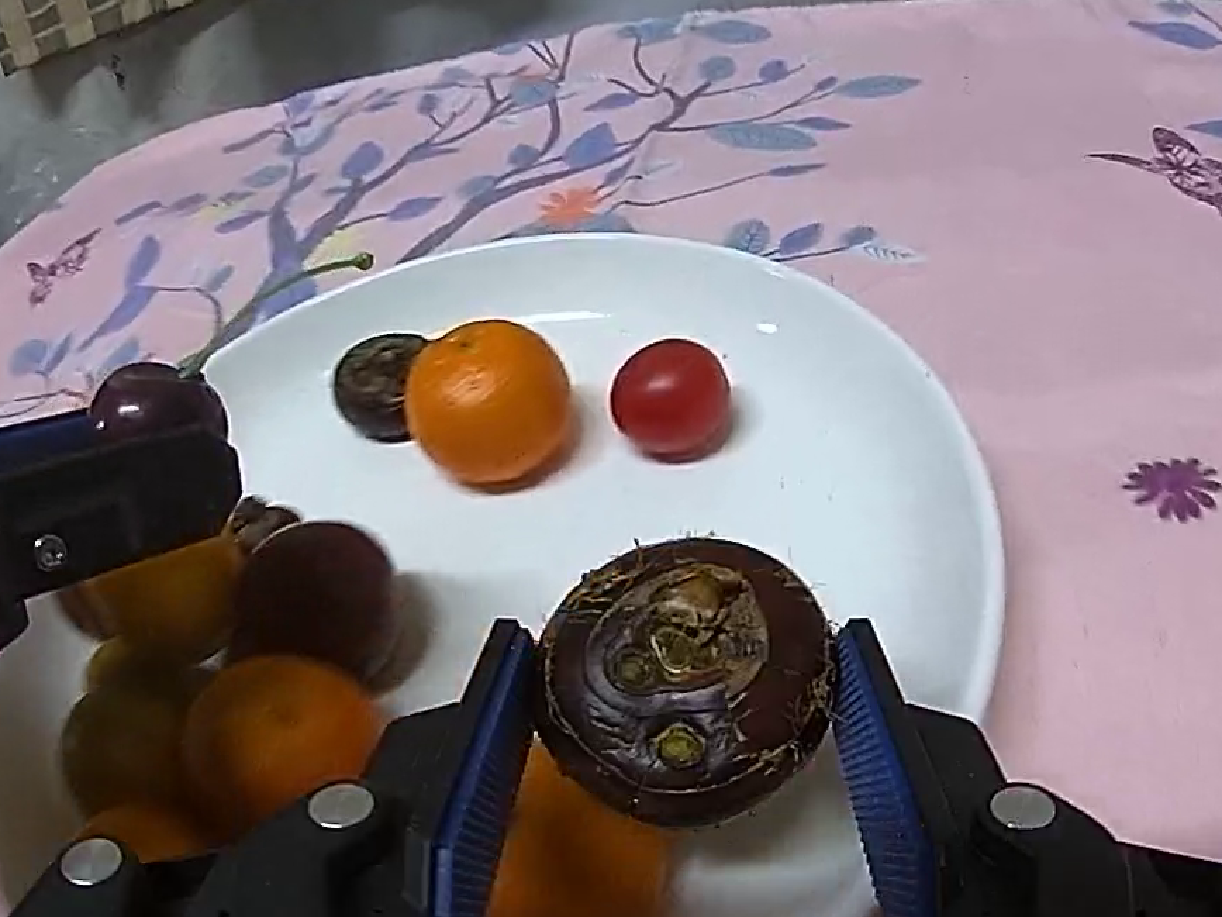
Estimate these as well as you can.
Would moving the dark cherry seen at column 144, row 396 a bit to the right, as the camera sees it, bring it sideways closer to the red cherry tomato seen at column 668, row 396?
[A] no
[B] yes
B
To help a person at the camera spot the dark cherry seen at column 144, row 396, should I tell them it's right or left of the red cherry tomato seen at column 668, row 396?
[A] left
[B] right
A
In which direction, right or left, would the white oval plate seen at column 848, row 472 travel across the frame if it were taken away from the middle?
[A] right
[B] left
A
